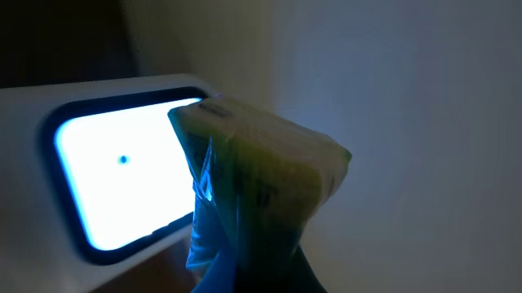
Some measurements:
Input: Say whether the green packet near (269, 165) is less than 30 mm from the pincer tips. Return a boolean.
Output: False
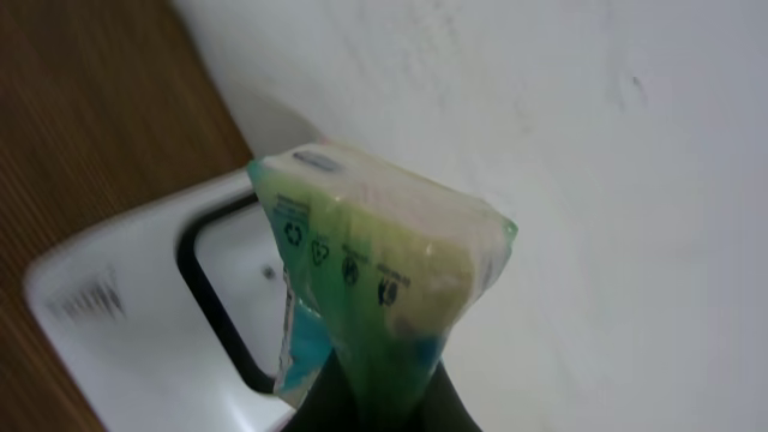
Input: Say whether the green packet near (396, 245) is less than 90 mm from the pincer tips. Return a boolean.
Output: True
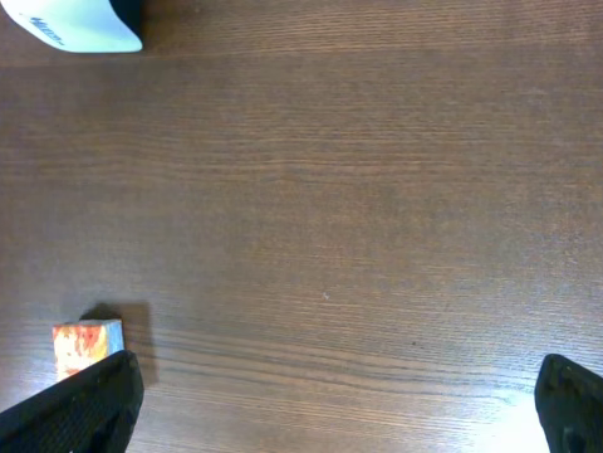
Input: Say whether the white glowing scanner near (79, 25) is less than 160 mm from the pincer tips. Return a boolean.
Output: False
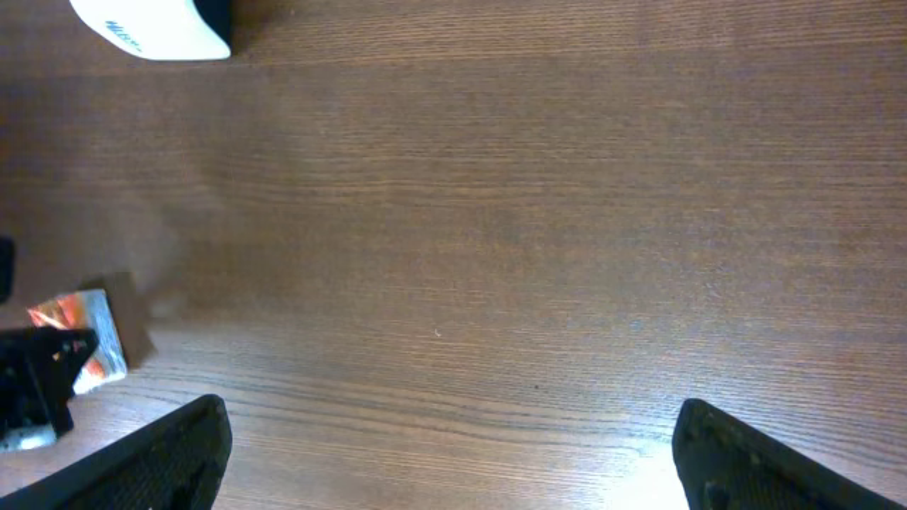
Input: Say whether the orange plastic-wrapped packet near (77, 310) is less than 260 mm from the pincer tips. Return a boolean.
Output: False
